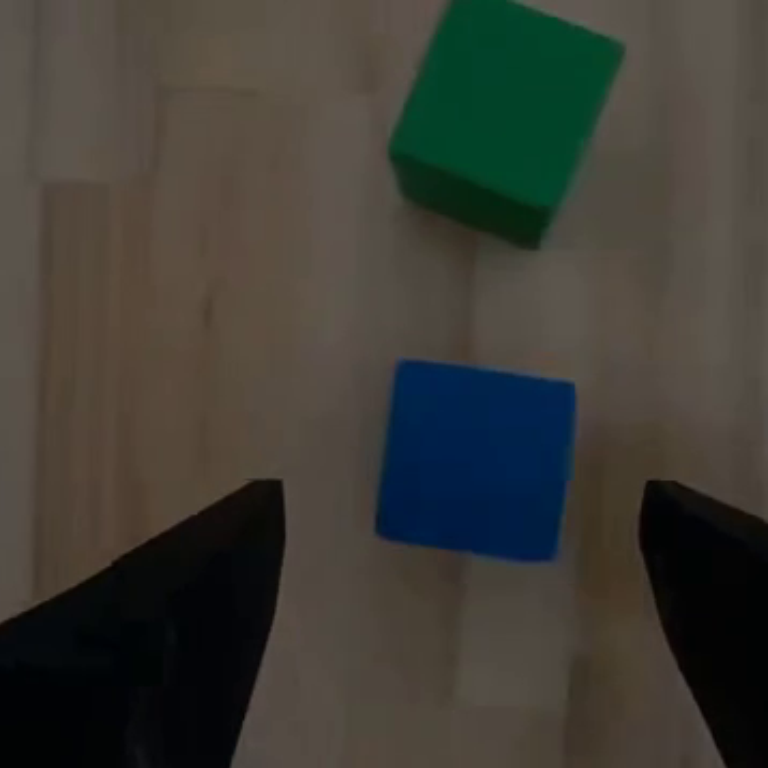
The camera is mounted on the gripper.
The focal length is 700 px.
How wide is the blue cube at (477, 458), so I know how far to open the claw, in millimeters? Approximately 29 millimeters.
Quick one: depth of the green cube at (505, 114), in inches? Roughly 4.3 inches.
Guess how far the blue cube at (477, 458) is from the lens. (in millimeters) About 109 millimeters.
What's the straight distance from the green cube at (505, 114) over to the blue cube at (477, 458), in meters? roughly 0.055 meters
